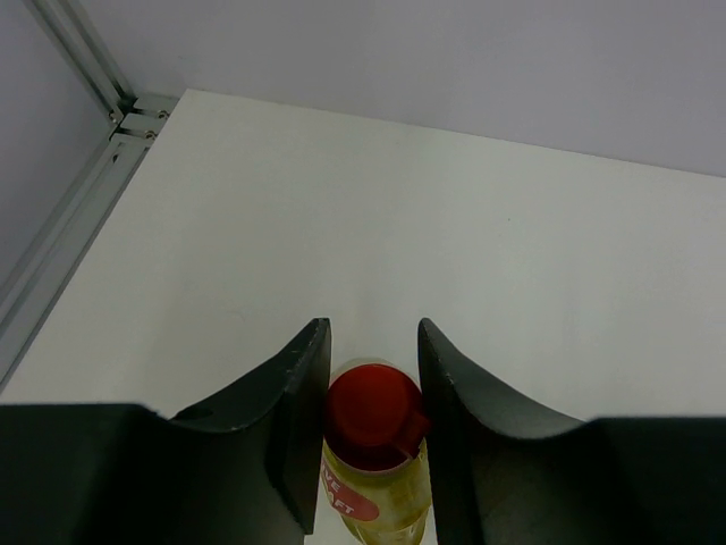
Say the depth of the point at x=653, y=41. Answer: 31.3 centimetres
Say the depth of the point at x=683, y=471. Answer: 3.1 centimetres
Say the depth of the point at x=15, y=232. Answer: 41.4 centimetres
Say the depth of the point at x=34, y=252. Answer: 41.6 centimetres
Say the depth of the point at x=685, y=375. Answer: 32.1 centimetres
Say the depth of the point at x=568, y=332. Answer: 33.8 centimetres
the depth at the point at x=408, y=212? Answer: 39.2 centimetres
